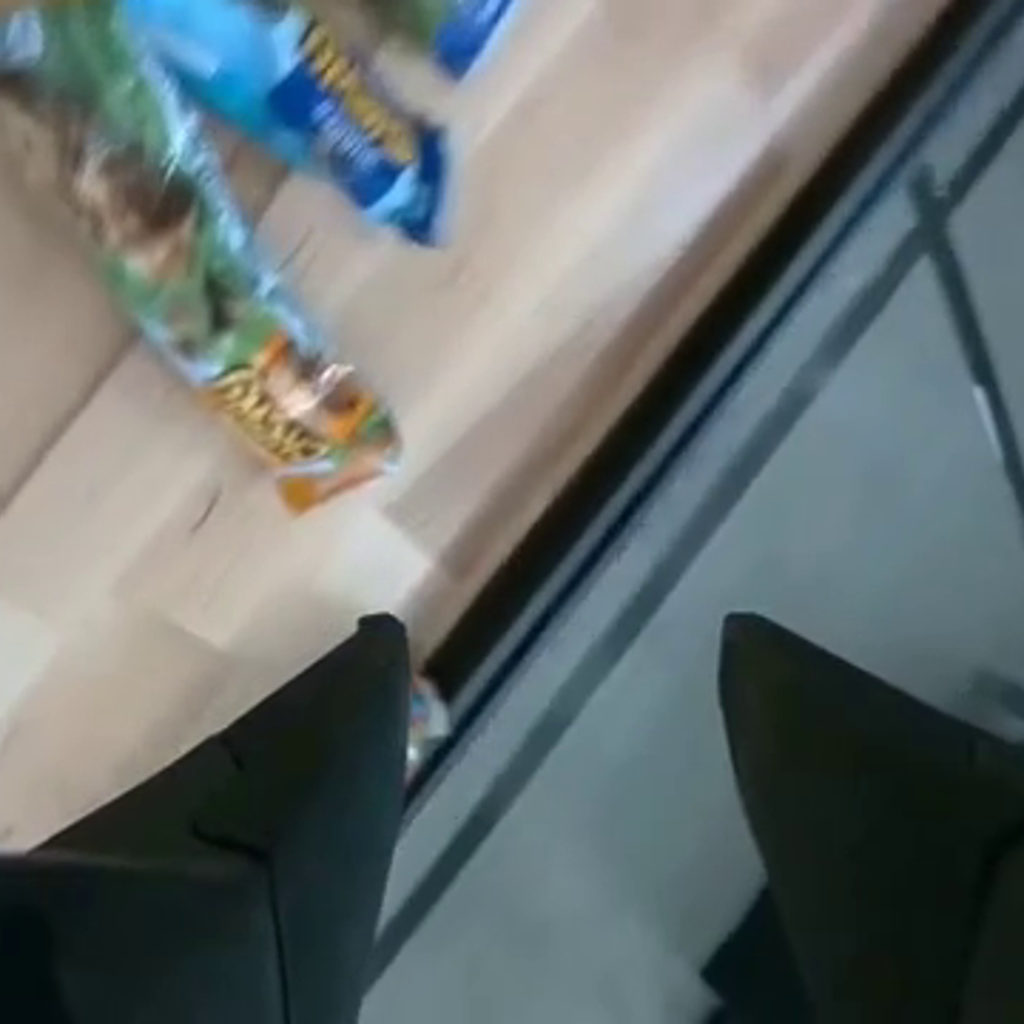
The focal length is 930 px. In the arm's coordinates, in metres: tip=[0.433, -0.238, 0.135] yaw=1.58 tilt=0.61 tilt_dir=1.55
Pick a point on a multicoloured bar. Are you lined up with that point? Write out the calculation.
Multicoloured bar: at (209, 314)
Spot straight below the gripper: (205, 411)
Gap right in the image: about -0.001 m
Gap up in the image: about 0.024 m
Image right, in the arm's axes = (cos(yaw), sin(yaw)) = (cos(1.58), sin(1.58)) = (-0.009, 1.000)
Image up, in the arm's axes = (-sin(yaw), cos(yaw)) = (-1.000, -0.009)
Move = gap right * image right + gap up * image up = -0.001 * (-0.009, 1.000) + 0.024 * (-1.000, -0.009) = (-0.024, -0.001) m
Goal = tip + move = (0.433, -0.238) + (-0.024, -0.001) = (0.409, -0.239) m
Length of the move = sqrt((-0.024)^2 + (-0.001)^2) = 0.024 m
Lined up (within 0.02 m)? 0.024 >= 0.02, so no
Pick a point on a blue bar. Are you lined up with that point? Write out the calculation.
Blue bar: at (314, 120)
Spot straight below the gripper: (205, 411)
Gap right in the image: about 0.023 m
Gap up in the image: about 0.062 m
Image right, in the arm's axes = (cos(yaw), sin(yaw)) = (cos(1.58), sin(1.58)) = (-0.009, 1.000)
Image up, in the arm's axes = (-sin(yaw), cos(yaw)) = (-1.000, -0.009)
Move = gap right * image right + gap up * image up = 0.023 * (-0.009, 1.000) + 0.062 * (-1.000, -0.009) = (-0.062, 0.022) m
Goal = tip + move = (0.433, -0.238) + (-0.062, 0.022) = (0.371, -0.216) m
Length of the move = sqrt((-0.062)^2 + 0.022^2) = 0.066 m
Lined up (within 0.02 m)? 0.066 >= 0.02, so no
